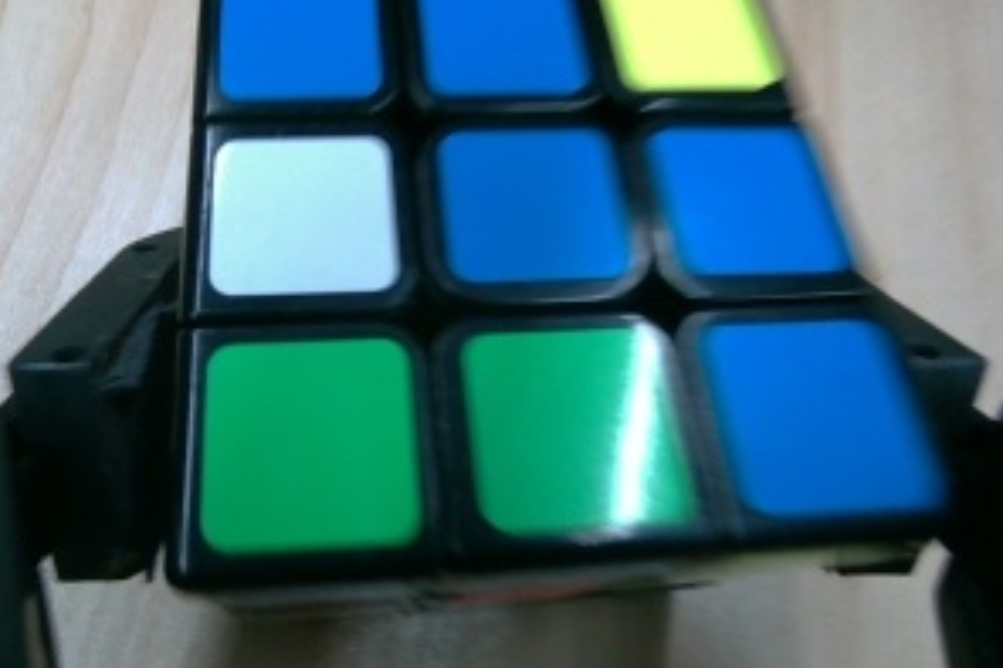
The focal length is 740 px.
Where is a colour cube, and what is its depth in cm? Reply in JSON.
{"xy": [547, 384], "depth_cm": 6.3}
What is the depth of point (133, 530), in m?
0.069
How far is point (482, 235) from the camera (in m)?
0.070
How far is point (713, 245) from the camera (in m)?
0.070
